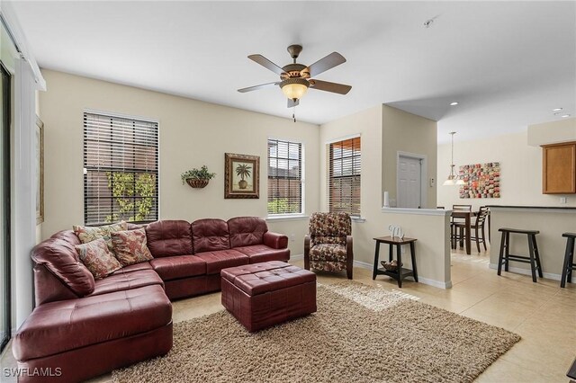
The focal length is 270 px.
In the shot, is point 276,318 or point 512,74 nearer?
point 276,318

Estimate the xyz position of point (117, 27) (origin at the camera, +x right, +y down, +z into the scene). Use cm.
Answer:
(-155, -149, 249)

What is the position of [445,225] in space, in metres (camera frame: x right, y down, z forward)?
(2.21, 0.48, 3.86)

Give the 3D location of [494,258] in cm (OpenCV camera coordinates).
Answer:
(360, 117, 477)

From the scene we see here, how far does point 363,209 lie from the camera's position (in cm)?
500

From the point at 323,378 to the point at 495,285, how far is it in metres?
3.35

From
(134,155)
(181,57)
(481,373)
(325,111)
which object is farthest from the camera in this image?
(325,111)

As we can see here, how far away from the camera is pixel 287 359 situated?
2129 mm

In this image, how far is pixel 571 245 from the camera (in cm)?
370

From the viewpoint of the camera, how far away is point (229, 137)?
15.6 ft

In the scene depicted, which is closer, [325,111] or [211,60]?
[211,60]

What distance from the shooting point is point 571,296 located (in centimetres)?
347

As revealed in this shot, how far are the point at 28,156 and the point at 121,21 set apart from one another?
4.86ft

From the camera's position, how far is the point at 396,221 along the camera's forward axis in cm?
447

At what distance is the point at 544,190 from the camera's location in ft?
19.4

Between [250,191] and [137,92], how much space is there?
7.62 ft

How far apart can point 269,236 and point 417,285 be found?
232 cm

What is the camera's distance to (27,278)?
93.4 inches

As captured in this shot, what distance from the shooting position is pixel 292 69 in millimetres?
2557

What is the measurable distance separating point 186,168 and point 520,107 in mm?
5733

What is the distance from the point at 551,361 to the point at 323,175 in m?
4.30

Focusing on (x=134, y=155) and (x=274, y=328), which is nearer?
(x=274, y=328)

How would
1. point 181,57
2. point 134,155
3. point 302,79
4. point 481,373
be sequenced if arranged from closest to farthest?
point 481,373
point 302,79
point 181,57
point 134,155
